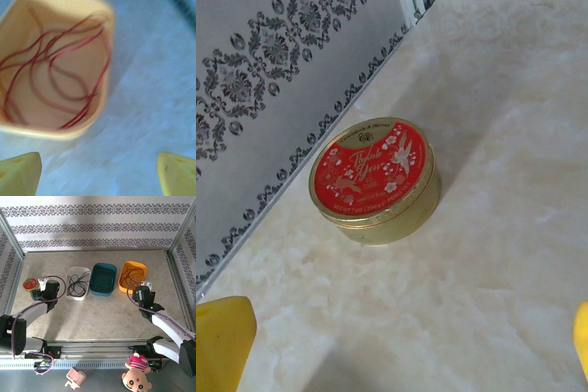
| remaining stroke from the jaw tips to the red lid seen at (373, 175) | 6 inches |
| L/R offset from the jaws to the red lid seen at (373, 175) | 1 inch left |
